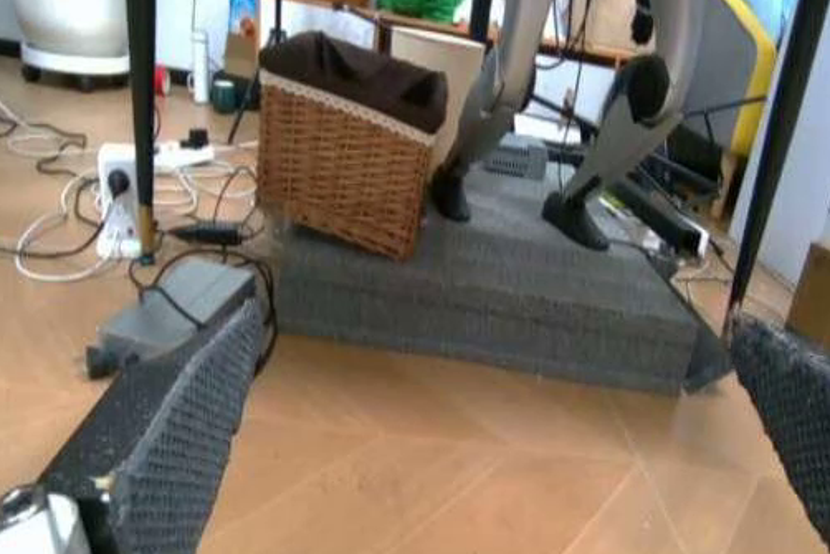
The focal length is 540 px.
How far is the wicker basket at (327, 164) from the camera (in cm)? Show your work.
Real size ~ 29.0 cm
Opposite edges: (260, 140), (422, 198)
Size in pixels = sqrt((422 - 260)**2 + (198 - 140)**2) = 172 px
Depth = focal length * real size / size in pixels = 540 * 29.0 / 172 = 91.0 cm
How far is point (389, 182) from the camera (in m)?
0.933
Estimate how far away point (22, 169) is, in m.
1.368
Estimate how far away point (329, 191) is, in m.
0.943
